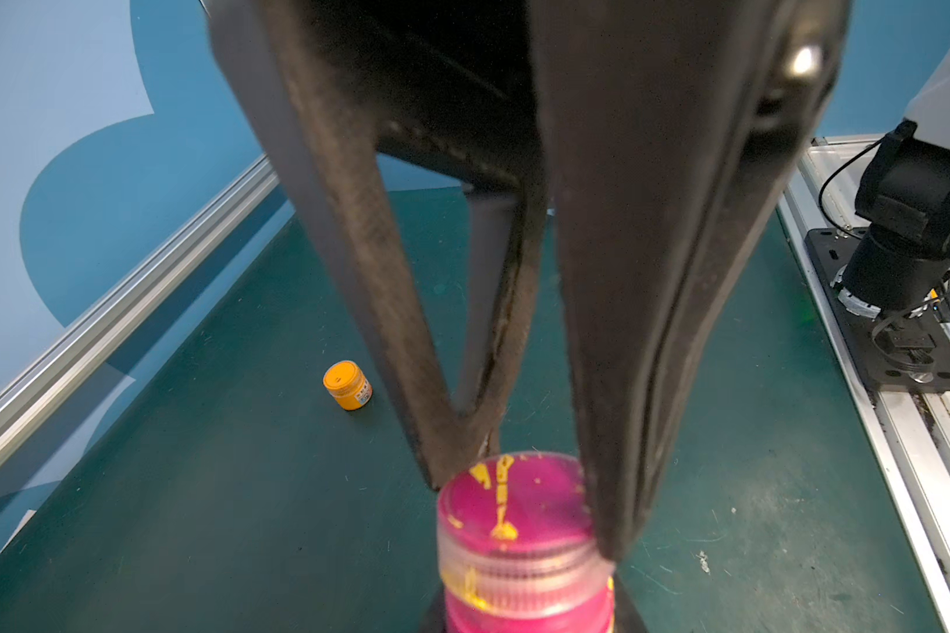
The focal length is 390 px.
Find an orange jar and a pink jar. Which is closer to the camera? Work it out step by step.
Orange jar: at (347, 385), depth ≈ 35.3 cm
Pink jar: at (519, 625), depth ≈ 6.4 cm
Compare the depths: 6.4 < 35.3
Closer to the camera: pink jar
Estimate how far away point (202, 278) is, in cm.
49.3
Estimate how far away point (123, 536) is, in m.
0.33
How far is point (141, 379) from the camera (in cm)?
43.7
